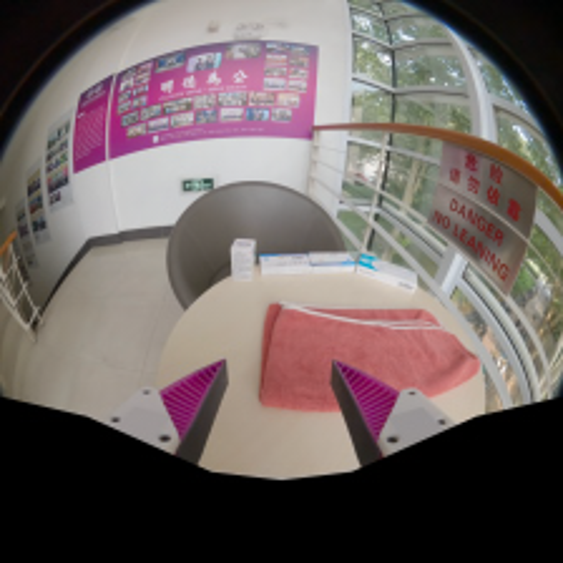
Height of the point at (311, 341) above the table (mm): 16
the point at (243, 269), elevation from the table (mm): 26
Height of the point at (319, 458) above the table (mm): 0
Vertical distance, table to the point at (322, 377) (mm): 17
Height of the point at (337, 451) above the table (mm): 0
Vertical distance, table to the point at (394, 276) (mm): 19
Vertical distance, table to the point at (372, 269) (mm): 19
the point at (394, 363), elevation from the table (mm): 18
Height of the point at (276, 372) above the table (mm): 16
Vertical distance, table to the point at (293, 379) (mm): 17
